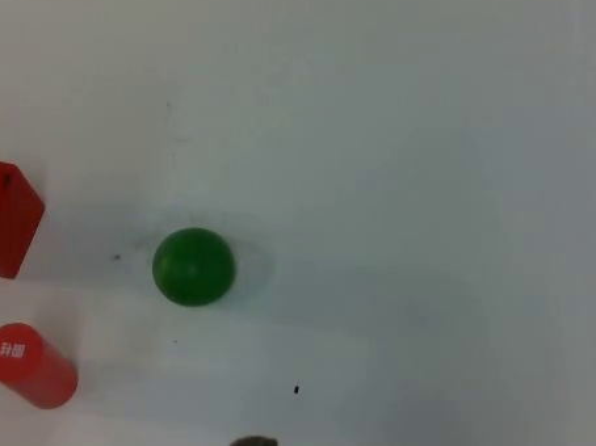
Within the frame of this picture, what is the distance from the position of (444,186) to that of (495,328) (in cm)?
9.3

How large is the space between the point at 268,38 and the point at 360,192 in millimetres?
129

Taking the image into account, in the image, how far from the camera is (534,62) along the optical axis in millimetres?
521

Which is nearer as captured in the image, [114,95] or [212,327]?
[212,327]

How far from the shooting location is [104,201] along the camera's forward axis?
19.01 inches

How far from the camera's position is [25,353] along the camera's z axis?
377 mm

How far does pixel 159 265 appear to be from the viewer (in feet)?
1.399

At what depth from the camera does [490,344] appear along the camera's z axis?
0.434 metres

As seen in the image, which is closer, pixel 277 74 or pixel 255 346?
pixel 255 346

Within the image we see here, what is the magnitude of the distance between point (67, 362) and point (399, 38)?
293mm

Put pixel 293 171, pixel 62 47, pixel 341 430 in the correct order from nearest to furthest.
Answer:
1. pixel 341 430
2. pixel 293 171
3. pixel 62 47

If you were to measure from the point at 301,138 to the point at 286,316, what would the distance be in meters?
0.119

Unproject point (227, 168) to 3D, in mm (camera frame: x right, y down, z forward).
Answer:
(-43, -33, 491)

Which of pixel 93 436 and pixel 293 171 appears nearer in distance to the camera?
pixel 93 436

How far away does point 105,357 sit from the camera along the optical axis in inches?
17.23

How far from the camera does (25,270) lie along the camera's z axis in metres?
0.464

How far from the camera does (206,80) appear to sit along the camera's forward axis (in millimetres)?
522

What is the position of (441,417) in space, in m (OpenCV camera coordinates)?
(0.076, 0.103, 0.416)

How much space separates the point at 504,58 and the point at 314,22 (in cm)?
12.6

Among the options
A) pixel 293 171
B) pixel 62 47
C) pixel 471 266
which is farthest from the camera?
pixel 62 47

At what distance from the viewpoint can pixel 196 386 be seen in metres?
0.429

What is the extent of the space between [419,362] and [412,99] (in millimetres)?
174

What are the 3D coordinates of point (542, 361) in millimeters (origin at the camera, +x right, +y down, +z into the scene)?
(133, 75, 429)
